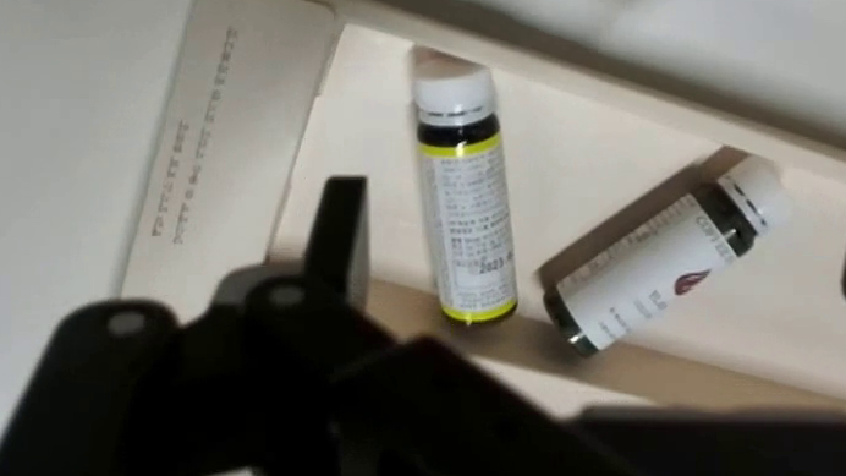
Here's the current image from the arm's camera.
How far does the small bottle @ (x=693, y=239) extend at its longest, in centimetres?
8.1
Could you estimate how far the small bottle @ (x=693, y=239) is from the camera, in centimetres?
27.2
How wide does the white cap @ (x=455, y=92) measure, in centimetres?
2.3
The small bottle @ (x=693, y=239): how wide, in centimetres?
2.4
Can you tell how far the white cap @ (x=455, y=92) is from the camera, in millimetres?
256
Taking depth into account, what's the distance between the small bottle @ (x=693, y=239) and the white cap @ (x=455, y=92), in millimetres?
86
